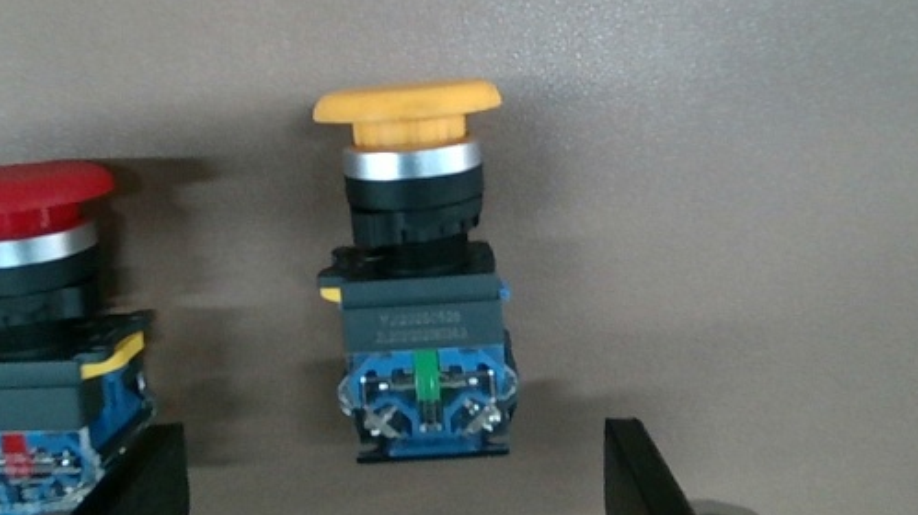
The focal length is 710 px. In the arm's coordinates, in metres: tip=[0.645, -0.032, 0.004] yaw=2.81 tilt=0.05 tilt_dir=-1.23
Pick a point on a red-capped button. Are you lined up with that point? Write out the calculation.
Red-capped button: at (10, 201)
Going straight down, the gripper lands at: (395, 434)
Gap right in the image ≈ -0.075 m
Gap up in the image ≈ 0.057 m
Image right, in the arm's axes = (cos(yaw), sin(yaw)) = (cos(2.81), sin(2.81)) = (-0.946, 0.326)
Image up, in the arm's axes = (-sin(yaw), cos(yaw)) = (-0.326, -0.946)
Move = gap right × image right + gap up × image up = -0.075 × (-0.946, 0.326) + 0.057 × (-0.326, -0.946) = (0.052, -0.078) m
New position = tip + move = (0.645, -0.032) + (0.052, -0.078) = (0.697, -0.110) m
Length of the move = √(0.052² + (-0.078)²) = 0.094 m
Lined up (within 0.02 m)? 0.094 ≥ 0.02, so no
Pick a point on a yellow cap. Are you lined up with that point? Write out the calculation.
Yellow cap: at (394, 116)
Going straight down, the gripper lands at: (395, 434)
Gap right in the image ≈ 0.002 m
Gap up in the image ≈ 0.073 m
Image right, in the arm's axes = (cos(yaw), sin(yaw)) = (cos(2.81), sin(2.81)) = (-0.946, 0.326)
Image up, in the arm's axes = (-sin(yaw), cos(yaw)) = (-0.326, -0.946)
Move = gap right × image right + gap up × image up = 0.002 × (-0.946, 0.326) + 0.073 × (-0.326, -0.946) = (-0.026, -0.068) m
New position = tip + move = (0.645, -0.032) + (-0.026, -0.068) = (0.619, -0.100) m
Length of the move = √((-0.026)² + (-0.068)²) = 0.073 m
Lined up (within 0.02 m)? 0.073 ≥ 0.02, so no
